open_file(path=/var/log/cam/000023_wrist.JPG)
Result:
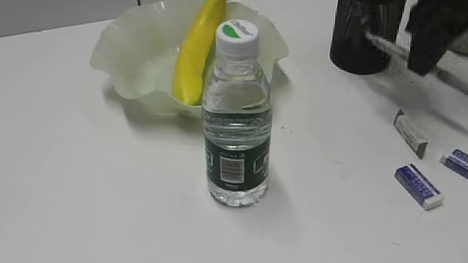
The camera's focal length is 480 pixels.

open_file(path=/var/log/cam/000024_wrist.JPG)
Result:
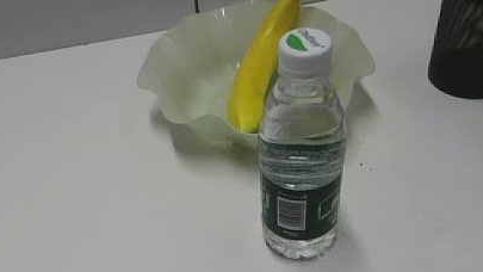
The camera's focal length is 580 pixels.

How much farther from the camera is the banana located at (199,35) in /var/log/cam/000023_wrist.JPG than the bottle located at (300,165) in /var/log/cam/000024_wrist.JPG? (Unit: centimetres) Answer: 18.7
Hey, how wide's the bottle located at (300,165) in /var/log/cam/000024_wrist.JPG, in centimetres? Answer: 5.6
